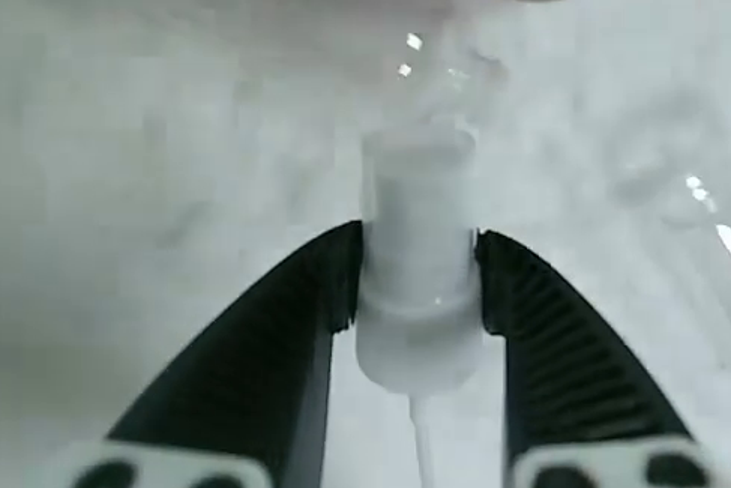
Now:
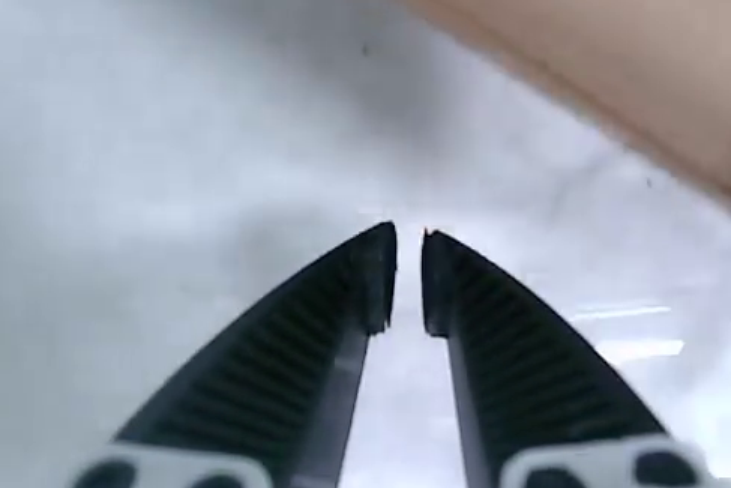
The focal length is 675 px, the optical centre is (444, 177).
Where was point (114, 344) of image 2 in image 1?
[35, 128]
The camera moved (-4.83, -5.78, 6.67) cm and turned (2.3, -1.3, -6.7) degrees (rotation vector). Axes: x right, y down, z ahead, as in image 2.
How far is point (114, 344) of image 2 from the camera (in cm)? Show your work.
Match in image 1: (35, 128)
Lens distortion: small
Without the rotation = (35, 128) rotated by (-2.3, 1.3, 6.7) degrees = (64, 110)
Disparity in y = 110 - 344 = -234 px
Pixels from centre = 110 - 177 = -67 px
Depth = (focal length * move down - pixels from centre * move ahead) / disparity = (675 * (-5.78) - (-67) * 6.67) / (-234) = (-3901.5 - (-446.89)) / (-234) = -3454.61 / (-234) = 14.8 cm
